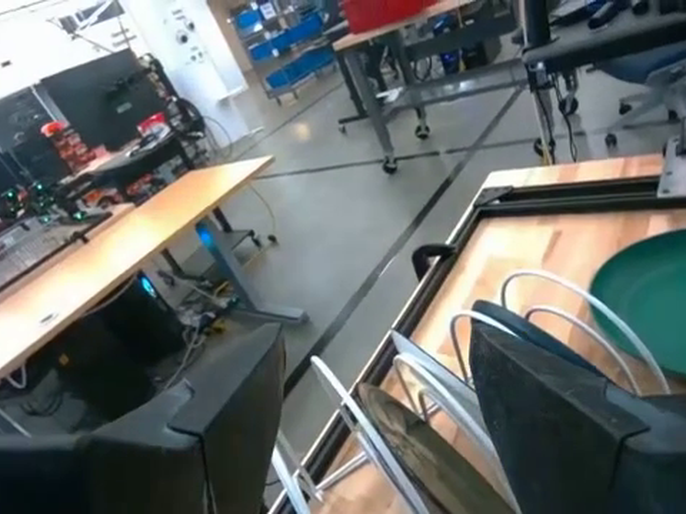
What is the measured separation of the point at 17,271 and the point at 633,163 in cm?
239.5

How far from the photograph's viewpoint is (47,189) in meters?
2.643

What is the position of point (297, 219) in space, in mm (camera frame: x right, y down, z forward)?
(-343, -287, 3516)

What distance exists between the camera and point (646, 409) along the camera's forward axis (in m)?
0.066

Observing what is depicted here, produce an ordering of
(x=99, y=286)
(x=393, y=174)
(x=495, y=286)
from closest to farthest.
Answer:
(x=495, y=286) → (x=99, y=286) → (x=393, y=174)

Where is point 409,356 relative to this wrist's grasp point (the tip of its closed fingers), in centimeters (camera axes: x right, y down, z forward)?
(4.9, 6.6, 29.3)

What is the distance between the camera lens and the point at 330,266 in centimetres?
274.8

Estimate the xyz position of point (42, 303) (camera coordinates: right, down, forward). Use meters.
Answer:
(-1.155, 0.178, 1.746)

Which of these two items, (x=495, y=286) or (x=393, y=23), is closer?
(x=495, y=286)

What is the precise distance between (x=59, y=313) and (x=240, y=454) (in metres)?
1.809

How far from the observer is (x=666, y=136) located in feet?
8.078

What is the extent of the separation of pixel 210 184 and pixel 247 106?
12.841 ft

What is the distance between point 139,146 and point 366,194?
1542 millimetres

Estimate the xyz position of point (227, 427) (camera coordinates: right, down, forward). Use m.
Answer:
(-0.017, 0.025, 0.066)

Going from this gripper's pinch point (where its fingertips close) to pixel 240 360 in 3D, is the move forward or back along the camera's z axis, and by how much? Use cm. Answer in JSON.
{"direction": "back", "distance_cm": 2.7}

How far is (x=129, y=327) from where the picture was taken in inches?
96.75

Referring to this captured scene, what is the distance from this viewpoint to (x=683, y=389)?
1.519 feet

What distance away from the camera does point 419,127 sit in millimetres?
3915

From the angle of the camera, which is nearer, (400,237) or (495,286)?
(495,286)

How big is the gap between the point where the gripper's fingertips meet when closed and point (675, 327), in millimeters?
547

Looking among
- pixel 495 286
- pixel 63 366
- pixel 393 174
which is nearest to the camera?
pixel 495 286

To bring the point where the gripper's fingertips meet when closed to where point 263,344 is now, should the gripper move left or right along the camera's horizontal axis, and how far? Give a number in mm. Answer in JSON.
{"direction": "left", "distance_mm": 24}

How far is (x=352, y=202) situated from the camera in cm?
335.8

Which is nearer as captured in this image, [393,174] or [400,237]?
[400,237]

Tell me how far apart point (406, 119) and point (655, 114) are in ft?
6.921

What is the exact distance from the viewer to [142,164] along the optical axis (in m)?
2.746

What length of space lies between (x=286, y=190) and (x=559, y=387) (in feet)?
13.544
